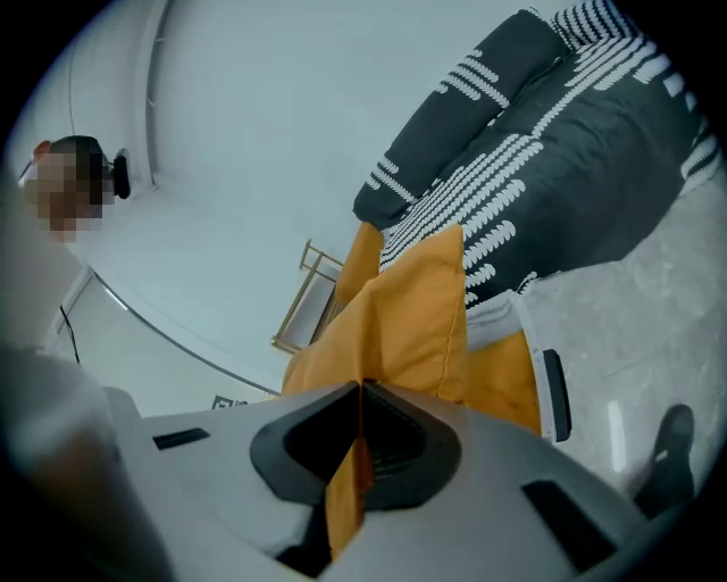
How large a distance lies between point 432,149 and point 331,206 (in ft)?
2.257

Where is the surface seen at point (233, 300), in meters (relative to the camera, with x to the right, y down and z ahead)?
(-0.838, 0.045, 0.945)

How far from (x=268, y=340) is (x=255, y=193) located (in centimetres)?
105.7

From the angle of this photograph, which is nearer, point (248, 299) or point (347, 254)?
point (248, 299)

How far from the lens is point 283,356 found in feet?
3.335

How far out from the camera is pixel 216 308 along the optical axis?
85.5 cm

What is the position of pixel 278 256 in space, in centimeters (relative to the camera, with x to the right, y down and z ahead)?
(-69.4, -30.6, 129.9)

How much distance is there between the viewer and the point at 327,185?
95.2cm

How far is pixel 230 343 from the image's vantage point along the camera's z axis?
2.770ft

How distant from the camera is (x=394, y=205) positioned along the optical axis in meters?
0.886

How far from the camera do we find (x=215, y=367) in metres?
0.739

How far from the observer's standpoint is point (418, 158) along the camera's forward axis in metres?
0.688

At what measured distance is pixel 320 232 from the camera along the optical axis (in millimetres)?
1208

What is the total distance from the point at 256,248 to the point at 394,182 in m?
1.108

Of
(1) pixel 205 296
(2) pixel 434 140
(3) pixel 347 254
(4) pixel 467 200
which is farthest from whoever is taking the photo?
(3) pixel 347 254

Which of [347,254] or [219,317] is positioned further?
[347,254]

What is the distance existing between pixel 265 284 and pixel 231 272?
0.834 feet
